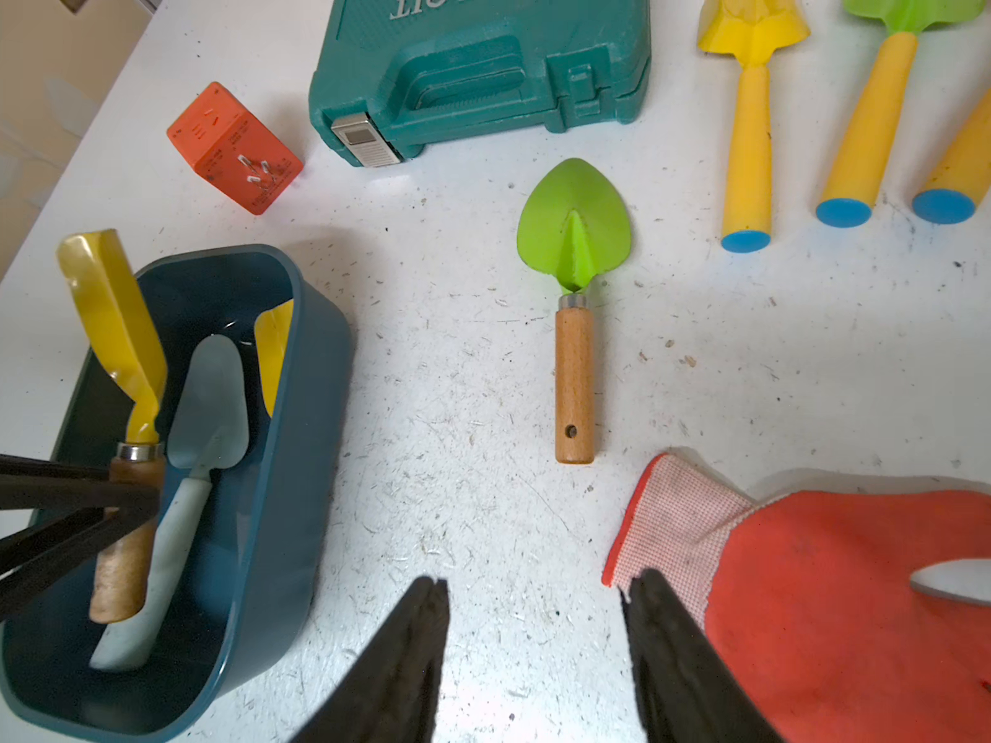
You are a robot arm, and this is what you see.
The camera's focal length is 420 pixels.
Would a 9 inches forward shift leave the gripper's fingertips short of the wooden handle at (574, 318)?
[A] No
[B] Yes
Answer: A
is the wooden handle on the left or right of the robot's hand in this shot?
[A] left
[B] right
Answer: B
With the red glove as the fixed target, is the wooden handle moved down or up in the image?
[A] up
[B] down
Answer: B
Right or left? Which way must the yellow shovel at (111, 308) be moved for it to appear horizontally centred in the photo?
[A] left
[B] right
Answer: B
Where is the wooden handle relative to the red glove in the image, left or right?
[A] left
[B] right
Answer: A
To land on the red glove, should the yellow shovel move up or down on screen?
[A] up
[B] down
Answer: B
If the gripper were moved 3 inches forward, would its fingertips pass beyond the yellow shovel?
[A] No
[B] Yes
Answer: A
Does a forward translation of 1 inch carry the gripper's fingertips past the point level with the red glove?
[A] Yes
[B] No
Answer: B
